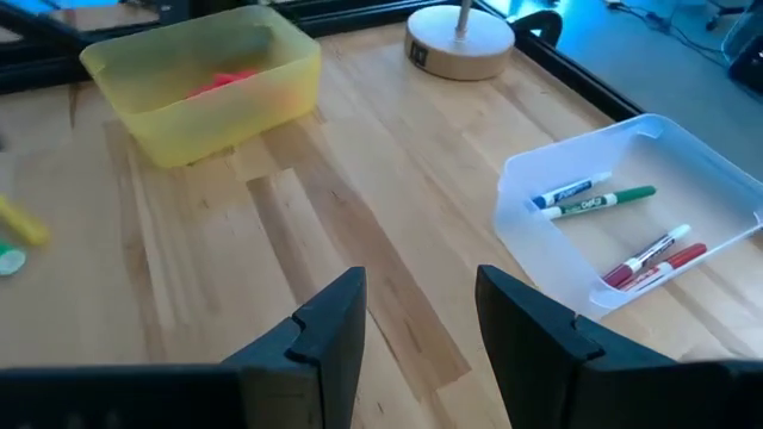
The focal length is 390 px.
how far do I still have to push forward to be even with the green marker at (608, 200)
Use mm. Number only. 233
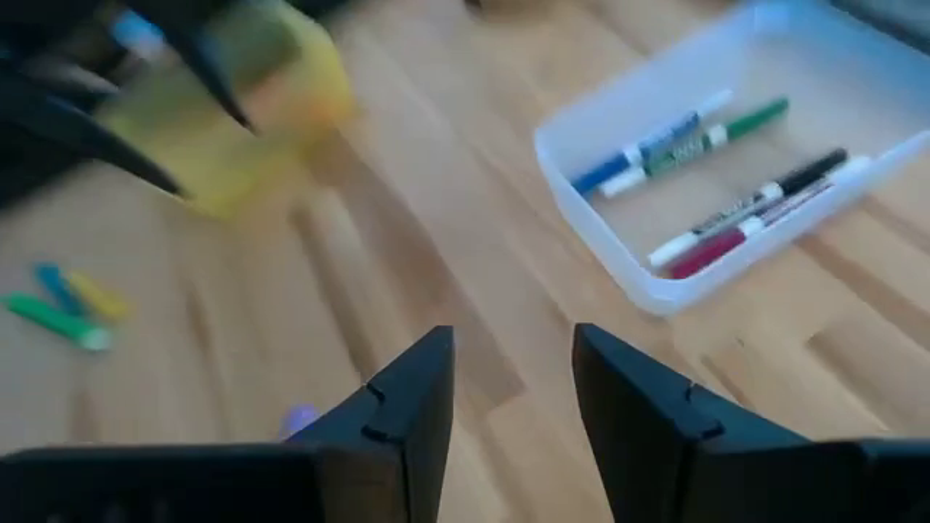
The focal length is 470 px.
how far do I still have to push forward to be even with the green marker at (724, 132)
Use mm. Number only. 222
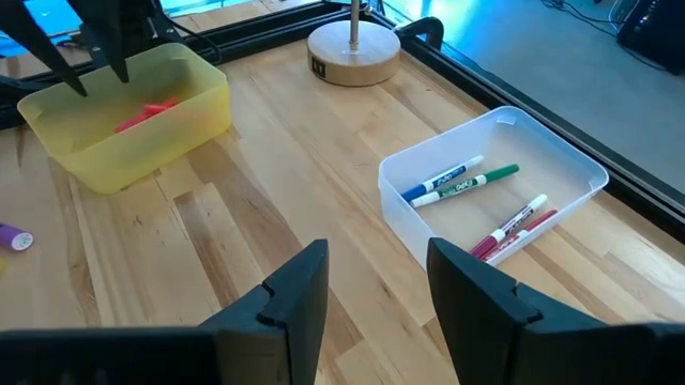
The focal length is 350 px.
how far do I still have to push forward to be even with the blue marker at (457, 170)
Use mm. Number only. 271
